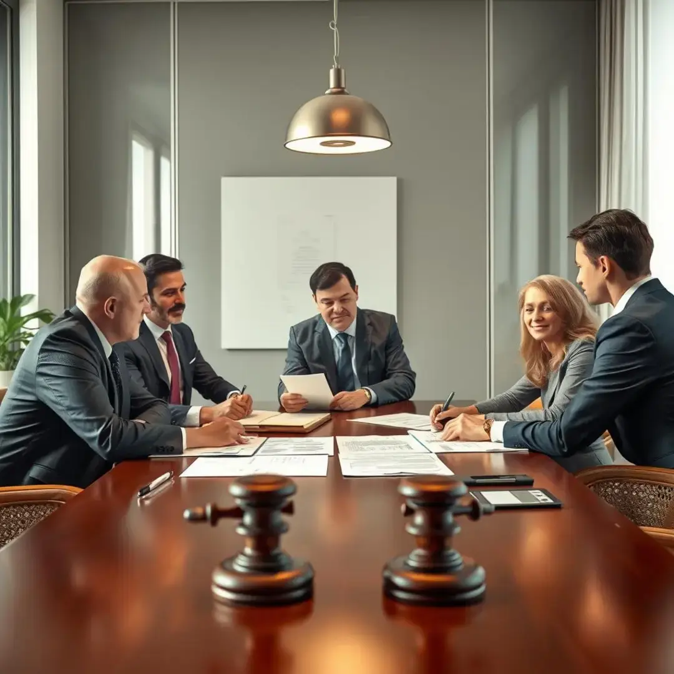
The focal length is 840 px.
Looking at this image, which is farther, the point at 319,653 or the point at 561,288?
the point at 561,288

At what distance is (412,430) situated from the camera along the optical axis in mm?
2916

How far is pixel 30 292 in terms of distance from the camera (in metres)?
5.39

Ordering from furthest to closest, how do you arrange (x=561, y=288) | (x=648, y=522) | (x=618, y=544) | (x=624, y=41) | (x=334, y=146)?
1. (x=624, y=41)
2. (x=334, y=146)
3. (x=561, y=288)
4. (x=648, y=522)
5. (x=618, y=544)

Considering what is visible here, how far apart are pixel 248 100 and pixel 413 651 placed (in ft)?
17.0

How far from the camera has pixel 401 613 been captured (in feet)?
3.58

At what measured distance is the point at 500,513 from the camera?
1.65 m

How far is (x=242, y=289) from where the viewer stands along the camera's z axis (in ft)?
18.8

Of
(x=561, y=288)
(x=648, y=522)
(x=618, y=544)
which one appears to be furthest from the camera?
(x=561, y=288)

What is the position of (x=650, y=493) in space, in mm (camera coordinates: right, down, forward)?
(873, 435, 2330)

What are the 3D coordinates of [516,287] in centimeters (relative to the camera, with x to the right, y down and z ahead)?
(123, -34, 573)

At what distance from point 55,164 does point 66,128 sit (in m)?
0.31

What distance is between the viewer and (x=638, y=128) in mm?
5074

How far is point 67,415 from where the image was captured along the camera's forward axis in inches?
95.8

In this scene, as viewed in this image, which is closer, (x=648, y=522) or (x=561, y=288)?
(x=648, y=522)

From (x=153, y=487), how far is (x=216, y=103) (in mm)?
4321

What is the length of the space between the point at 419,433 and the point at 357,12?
382 cm

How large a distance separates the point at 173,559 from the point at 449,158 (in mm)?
4747

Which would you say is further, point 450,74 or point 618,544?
point 450,74

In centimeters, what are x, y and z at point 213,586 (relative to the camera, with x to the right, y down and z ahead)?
(-17, 34, 116)

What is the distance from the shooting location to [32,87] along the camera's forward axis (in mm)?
5312

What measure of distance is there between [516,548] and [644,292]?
1462 mm

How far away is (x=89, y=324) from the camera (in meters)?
2.64
